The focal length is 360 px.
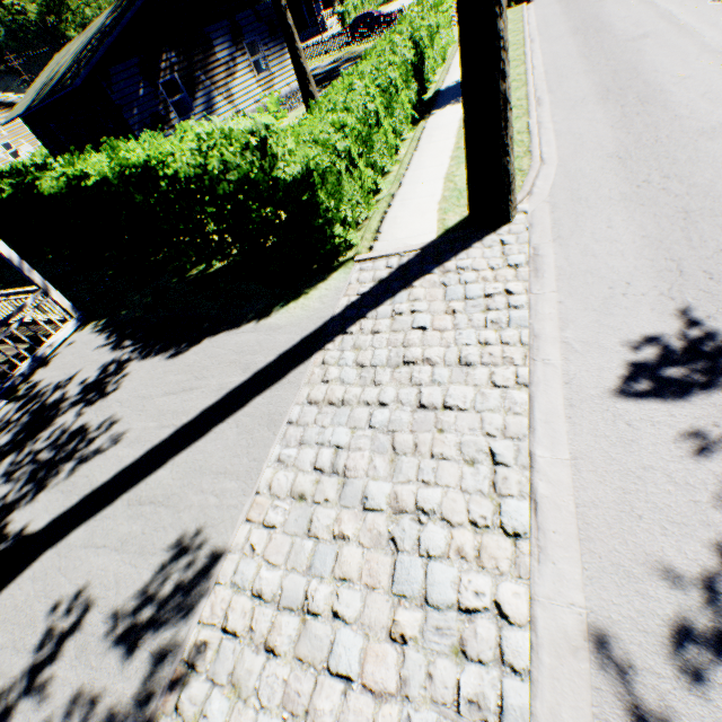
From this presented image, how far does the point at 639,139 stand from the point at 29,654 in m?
13.0

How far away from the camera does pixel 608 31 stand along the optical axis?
520 inches

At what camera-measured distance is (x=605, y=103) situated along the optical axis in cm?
926

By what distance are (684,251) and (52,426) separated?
11113mm

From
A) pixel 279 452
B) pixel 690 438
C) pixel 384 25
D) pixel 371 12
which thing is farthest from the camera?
pixel 371 12

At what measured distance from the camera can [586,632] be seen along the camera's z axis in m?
2.86

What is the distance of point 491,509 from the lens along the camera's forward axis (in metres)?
3.63

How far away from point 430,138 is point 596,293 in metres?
8.43

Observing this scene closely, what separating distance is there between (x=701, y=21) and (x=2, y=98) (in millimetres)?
51775

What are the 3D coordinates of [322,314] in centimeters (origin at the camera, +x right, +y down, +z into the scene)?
(-73, -88, 680)

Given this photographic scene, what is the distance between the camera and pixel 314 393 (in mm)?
5488

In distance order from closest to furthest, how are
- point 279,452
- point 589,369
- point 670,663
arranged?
point 670,663 → point 589,369 → point 279,452

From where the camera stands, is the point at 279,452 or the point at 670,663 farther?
the point at 279,452

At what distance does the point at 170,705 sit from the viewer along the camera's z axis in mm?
3375

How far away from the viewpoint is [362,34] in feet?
112

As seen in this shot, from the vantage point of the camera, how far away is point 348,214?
290 inches

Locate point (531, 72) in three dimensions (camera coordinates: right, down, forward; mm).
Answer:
(6007, -10130, 12688)

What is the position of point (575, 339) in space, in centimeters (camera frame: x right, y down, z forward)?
(280, -29, 471)

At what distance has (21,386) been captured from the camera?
8.43 metres

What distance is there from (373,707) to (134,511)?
394cm

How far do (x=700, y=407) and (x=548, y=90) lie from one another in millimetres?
11624

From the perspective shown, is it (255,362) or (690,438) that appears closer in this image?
(690,438)

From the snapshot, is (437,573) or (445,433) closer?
(437,573)
